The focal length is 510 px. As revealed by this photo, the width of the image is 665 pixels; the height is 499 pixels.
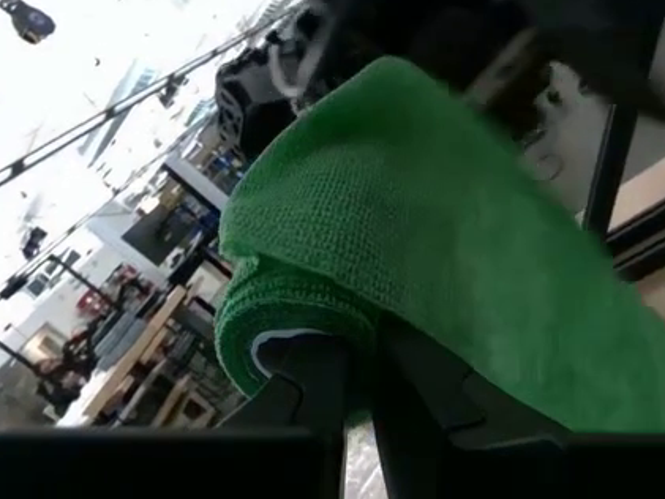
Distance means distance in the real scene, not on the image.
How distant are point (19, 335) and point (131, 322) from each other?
2649mm

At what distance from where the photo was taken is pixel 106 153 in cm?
491.2

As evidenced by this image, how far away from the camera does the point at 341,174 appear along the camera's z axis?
127 millimetres

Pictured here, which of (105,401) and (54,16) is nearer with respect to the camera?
(105,401)

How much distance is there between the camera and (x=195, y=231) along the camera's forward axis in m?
4.637

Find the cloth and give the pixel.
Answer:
(468, 269)

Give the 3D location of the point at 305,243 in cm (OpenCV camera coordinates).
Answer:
(-0.6, -0.1, 10.9)

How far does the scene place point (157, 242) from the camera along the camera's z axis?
4.575m

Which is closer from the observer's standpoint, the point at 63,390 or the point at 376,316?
the point at 376,316

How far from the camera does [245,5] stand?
5302mm

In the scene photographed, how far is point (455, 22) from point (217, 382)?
9.941 ft

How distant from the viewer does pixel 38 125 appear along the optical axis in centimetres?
416.8

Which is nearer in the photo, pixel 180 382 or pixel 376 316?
pixel 376 316

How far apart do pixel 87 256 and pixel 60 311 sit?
55.1cm

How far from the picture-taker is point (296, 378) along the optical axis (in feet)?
0.237

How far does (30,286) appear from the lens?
14.190ft

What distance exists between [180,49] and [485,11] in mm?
5620

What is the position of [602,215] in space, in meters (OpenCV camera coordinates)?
(0.265, -0.034, 0.510)
